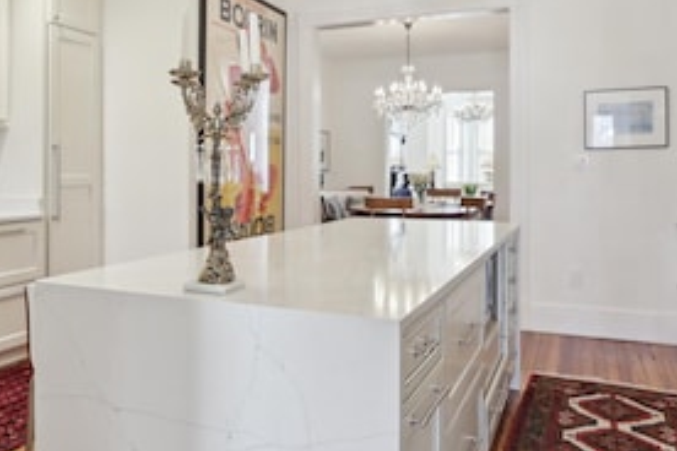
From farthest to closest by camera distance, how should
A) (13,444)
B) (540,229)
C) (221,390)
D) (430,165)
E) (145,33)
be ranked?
(430,165) → (540,229) → (145,33) → (13,444) → (221,390)

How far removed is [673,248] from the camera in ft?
15.0

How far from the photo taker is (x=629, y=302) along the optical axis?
185 inches

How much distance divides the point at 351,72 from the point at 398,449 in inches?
376

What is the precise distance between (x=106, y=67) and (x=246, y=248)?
264 cm

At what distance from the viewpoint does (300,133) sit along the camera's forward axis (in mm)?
5561

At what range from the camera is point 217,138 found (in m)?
1.50

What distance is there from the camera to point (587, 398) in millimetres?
3503

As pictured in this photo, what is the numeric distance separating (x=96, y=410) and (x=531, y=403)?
98.2 inches

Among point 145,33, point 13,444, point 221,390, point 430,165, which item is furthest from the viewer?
point 430,165

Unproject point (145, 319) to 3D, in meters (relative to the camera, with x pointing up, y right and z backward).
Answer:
(-0.21, -0.45, -1.42)

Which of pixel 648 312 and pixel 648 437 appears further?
pixel 648 312

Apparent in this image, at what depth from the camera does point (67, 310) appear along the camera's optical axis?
1499mm

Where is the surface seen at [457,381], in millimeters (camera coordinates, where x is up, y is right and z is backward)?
(-431, 320, -1911)

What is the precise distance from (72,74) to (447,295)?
3216mm

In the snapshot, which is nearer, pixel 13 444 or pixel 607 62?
pixel 13 444

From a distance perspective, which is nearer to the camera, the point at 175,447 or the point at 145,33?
the point at 175,447

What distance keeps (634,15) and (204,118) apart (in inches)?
158

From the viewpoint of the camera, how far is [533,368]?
158 inches

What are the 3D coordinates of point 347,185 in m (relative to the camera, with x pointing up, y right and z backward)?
(0.75, 0.06, -10.79)

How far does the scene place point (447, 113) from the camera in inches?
408

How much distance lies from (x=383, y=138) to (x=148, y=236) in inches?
267

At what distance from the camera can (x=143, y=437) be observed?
1.44m
